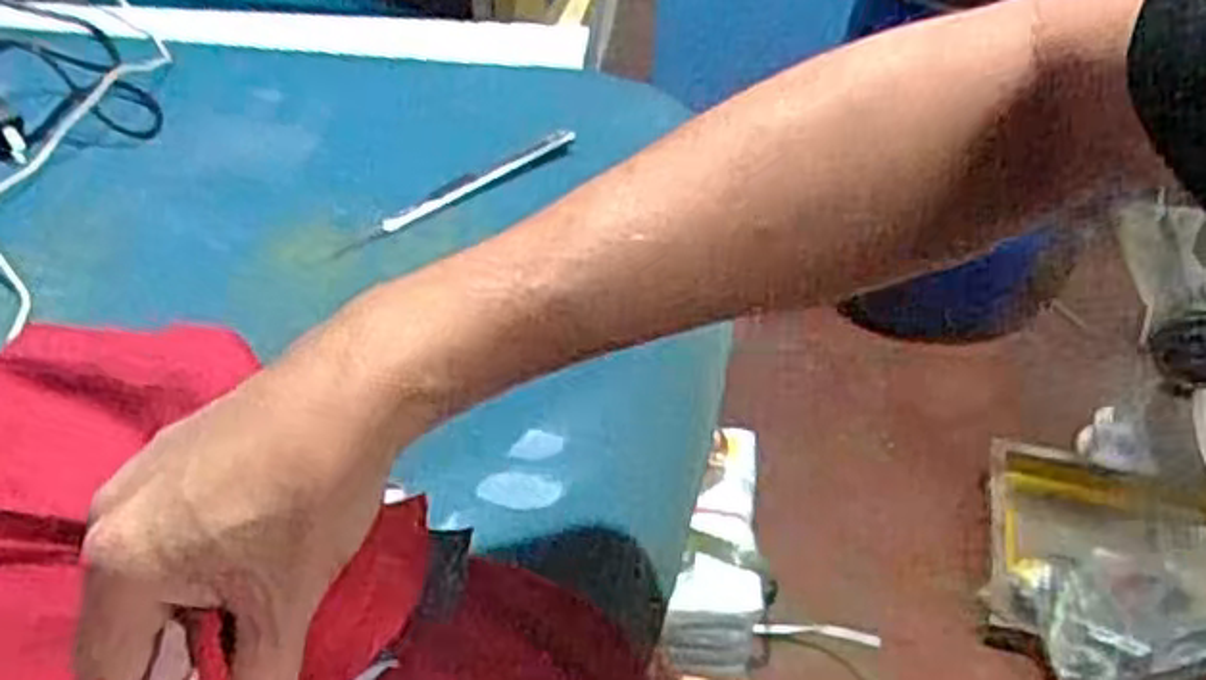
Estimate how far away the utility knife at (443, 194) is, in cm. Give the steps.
Opposite edges: (335, 251), (576, 136)
True span parallel to the image plane ≈ 14.4 cm
Span in the image = √((576 − 335)² + (251 − 136)²) = 267 px
Focal length ≈ 1150 px
Depth = focal length × true span / span in the image = 1150 × 14.4 / 267 = 62.0 cm
